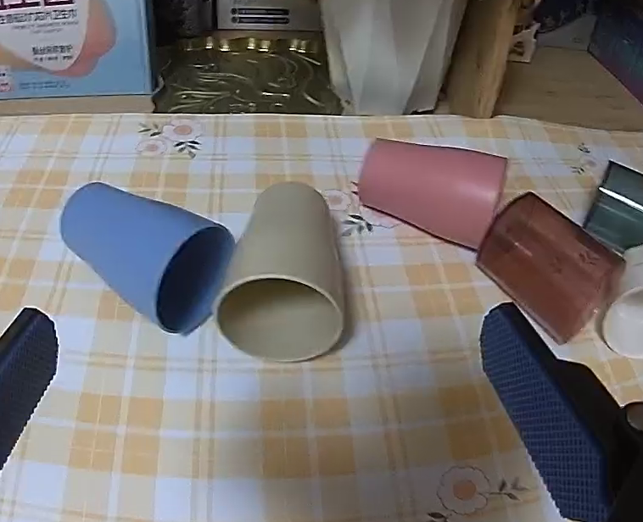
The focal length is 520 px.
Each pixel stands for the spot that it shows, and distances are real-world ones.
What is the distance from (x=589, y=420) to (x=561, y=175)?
47.1cm

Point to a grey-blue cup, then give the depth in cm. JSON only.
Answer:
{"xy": [642, 207], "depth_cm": 37.7}

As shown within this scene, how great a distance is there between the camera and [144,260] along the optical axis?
0.281 m

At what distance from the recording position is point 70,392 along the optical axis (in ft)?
0.928

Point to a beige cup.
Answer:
(286, 285)

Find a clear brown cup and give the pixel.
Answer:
(552, 264)

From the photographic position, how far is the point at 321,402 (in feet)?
1.003

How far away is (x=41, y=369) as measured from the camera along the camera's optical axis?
98mm

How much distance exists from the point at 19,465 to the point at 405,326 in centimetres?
25.6

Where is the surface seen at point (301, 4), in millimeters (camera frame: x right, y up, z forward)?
(-24, 365, 684)

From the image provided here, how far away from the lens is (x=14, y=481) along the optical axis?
0.237 meters

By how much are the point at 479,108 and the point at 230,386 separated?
39.2 centimetres

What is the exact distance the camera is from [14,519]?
0.731 ft

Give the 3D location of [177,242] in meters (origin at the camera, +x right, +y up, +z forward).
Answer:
(-0.078, 0.009, 0.279)

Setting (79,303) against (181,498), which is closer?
(181,498)

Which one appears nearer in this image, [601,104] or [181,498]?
[181,498]

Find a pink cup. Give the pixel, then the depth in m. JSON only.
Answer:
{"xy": [428, 189], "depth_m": 0.375}

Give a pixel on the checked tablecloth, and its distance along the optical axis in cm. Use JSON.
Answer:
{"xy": [233, 478], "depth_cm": 26.6}

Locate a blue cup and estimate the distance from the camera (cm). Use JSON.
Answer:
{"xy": [146, 258], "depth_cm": 28.1}

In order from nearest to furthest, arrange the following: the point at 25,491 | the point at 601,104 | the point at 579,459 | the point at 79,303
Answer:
the point at 579,459, the point at 25,491, the point at 79,303, the point at 601,104

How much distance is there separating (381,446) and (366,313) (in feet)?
0.320

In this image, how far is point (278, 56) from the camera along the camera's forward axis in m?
0.647

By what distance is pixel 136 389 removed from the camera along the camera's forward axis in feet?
0.964
